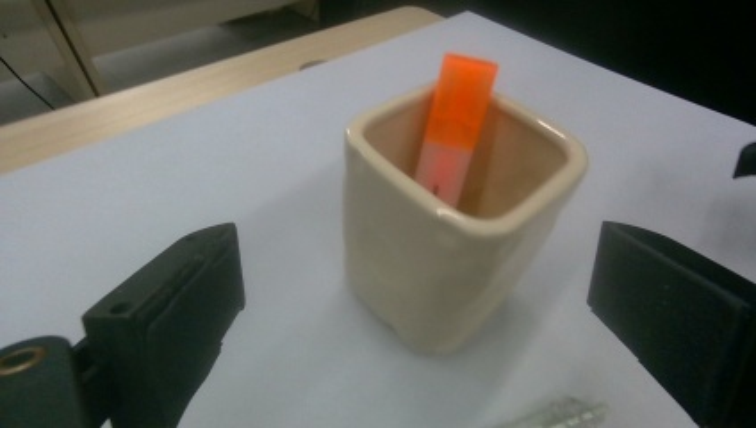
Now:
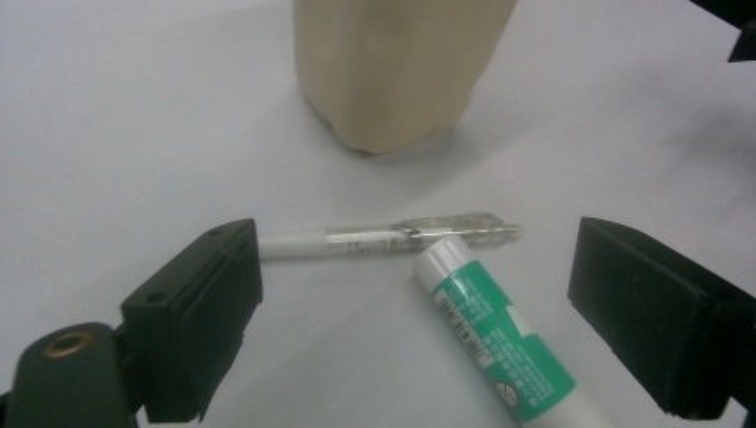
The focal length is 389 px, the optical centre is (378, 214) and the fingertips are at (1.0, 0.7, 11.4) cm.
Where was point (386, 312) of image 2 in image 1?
out of view
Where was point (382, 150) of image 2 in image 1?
[449, 348]
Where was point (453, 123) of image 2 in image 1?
[508, 294]
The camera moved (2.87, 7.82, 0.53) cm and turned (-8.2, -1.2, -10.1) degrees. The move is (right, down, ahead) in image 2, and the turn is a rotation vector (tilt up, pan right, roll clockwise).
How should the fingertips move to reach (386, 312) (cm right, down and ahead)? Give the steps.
Match in image 1: out of view, so can't triangulate
Depth by eye: about 16.5 cm
Right of the camera = (x - centre x) * depth / focal length = (386 - 378) * 16.5 / 389 = 0.3 cm
Down from the camera = (y - centre y) * depth / focal length = (312 - 214) * 16.5 / 389 = 4.2 cm
From the fingertips = (right, down, depth) - fingertips = (0.3, 4.2, 16.5) - (1.0, 0.7, 11.4) = (-0.7, 3.5, 5.1) cm
Between the fingers? no
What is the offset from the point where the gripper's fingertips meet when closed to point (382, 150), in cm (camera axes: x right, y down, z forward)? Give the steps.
Match in image 1: (449, 348)
Lens distortion: small
Without the rotation = (449, 348) rotated by (8.2, 1.2, 10.1) degrees = (435, 299)
Shift in y = 299 - 150 = 149 px
Pixels from centre = 299 - 214 = 85 px
Depth = (focal length * move down - pixels from centre * move ahead) / shift = (389 * 7.82 - 85 * 0.53) / 149 = (3041.98 - 45.05) / 149 = 2996.93 / 149 = 20.1 cm
Right of the camera = (x - centre x) * depth / focal length = (382 - 378) * 20.1 / 389 = 0.2 cm
Down from the camera = (y - centre y) * depth / focal length = (150 - 214) * 20.1 / 389 = -3.3 cm
From the fingertips = (right, down, depth) - fingertips = (0.2, -3.3, 20.1) - (1.0, 0.7, 11.4) = (-0.8, -4.0, 8.7) cm
Between the fingers? no
